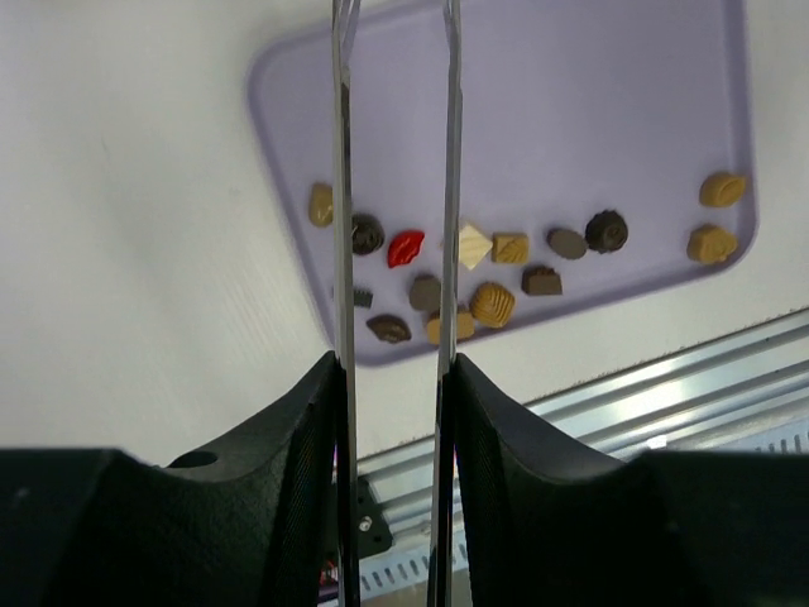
Prompt: From the viewpoint of someone looking back toward the camera, is the chocolate at x=608, y=233 on their left or right?
Response: left

Prompt: To tow the lilac tray at x=604, y=104 toward the nearer side edge of the picture, do you pull it right?
Response: yes

Prompt: Is a leftward sweep from the image centre the one that risks meeting the chocolate at x=608, y=233?
Response: no

